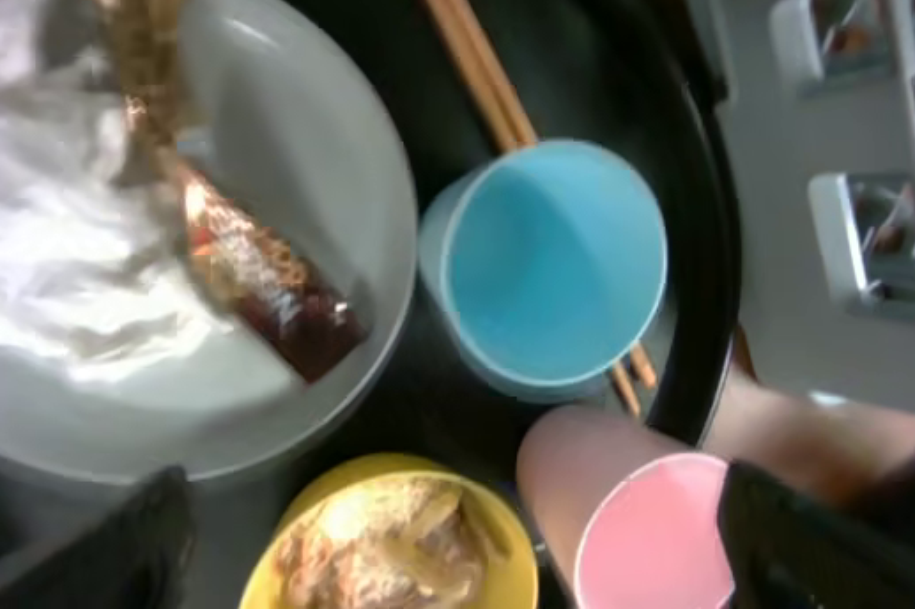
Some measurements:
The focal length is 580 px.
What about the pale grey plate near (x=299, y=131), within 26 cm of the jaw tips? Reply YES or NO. YES.
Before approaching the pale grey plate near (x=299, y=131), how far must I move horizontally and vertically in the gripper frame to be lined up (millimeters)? Left: 64 mm / up: 29 mm.
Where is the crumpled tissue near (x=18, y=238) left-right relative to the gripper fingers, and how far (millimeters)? Left: 157 mm.
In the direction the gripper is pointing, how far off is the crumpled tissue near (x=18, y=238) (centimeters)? 11.9 cm.
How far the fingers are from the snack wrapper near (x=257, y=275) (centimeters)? 14.7 cm.
